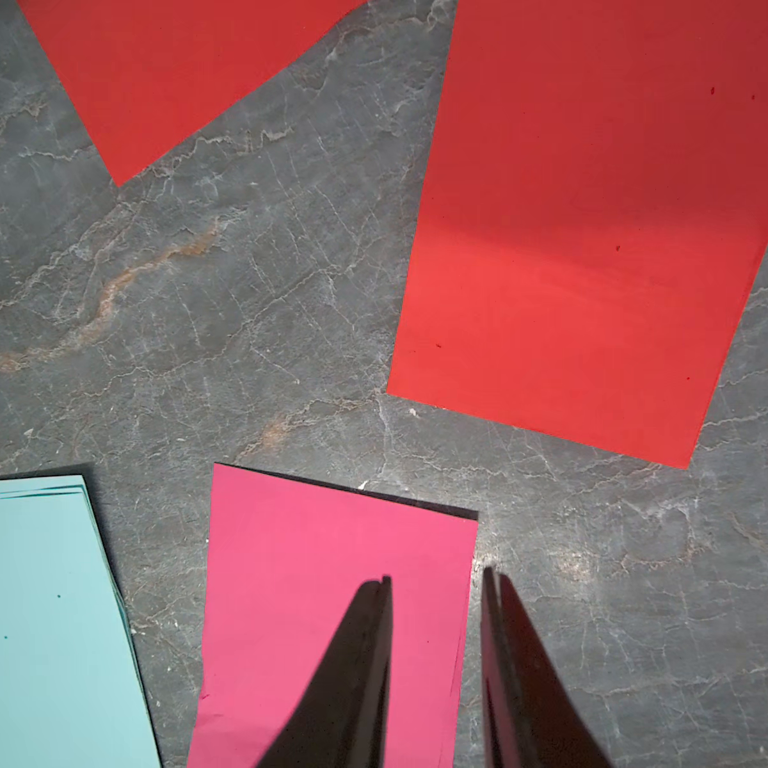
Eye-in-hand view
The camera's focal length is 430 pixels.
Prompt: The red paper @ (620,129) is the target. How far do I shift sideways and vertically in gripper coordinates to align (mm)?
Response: right 83, up 92

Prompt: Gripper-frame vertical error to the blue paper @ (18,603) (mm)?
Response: down 154

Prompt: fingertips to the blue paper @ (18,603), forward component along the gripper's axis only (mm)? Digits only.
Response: 115

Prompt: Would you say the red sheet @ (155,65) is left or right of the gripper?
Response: left

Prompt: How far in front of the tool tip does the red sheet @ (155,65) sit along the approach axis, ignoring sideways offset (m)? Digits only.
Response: 0.190

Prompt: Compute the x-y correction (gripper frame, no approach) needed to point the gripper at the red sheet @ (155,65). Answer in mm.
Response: left 139, up 120

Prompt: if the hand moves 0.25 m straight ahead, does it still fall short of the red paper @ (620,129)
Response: no

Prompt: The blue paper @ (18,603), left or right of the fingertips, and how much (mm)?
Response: left 259

